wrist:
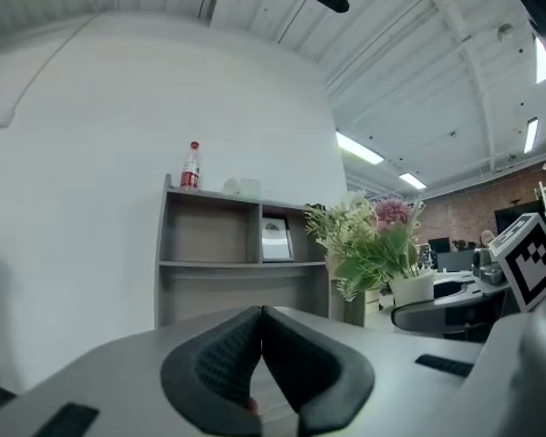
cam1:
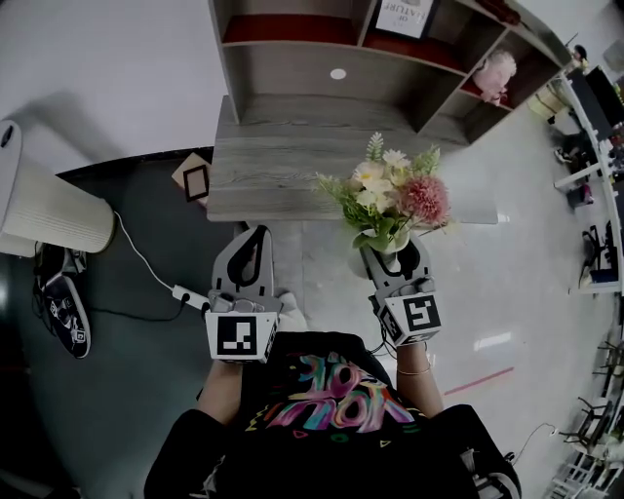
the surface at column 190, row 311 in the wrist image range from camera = 554 mm
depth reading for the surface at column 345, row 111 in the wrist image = 1921 mm
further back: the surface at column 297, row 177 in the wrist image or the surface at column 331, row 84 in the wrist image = The surface at column 331, row 84 in the wrist image
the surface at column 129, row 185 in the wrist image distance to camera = 540 mm
